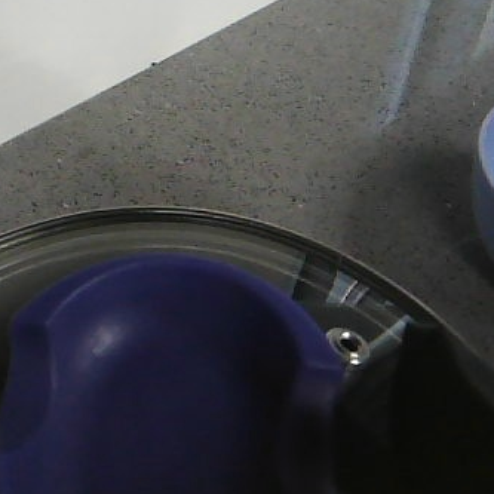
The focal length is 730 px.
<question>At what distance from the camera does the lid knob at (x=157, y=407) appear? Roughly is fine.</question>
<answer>12cm.</answer>
